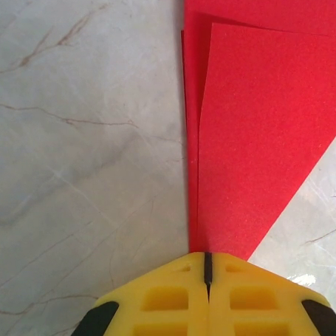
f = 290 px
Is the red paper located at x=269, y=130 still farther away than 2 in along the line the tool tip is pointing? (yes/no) no
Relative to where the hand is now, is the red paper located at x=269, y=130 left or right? right
